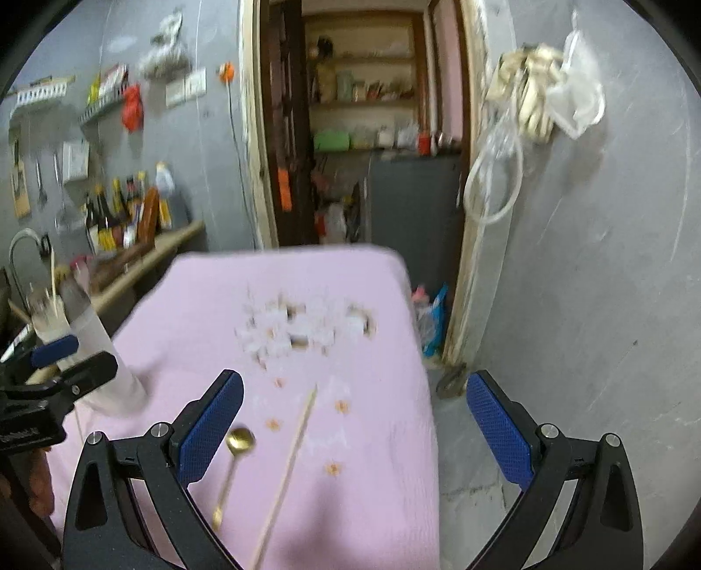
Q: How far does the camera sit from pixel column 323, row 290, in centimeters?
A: roughly 42.1 cm
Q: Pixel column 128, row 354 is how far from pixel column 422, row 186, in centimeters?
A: roughly 118.4 cm
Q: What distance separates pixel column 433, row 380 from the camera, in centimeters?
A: roughly 113.3 cm
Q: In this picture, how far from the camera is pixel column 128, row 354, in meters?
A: roughly 0.295 m
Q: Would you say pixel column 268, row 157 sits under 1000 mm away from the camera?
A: yes
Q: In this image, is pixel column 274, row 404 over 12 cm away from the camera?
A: yes
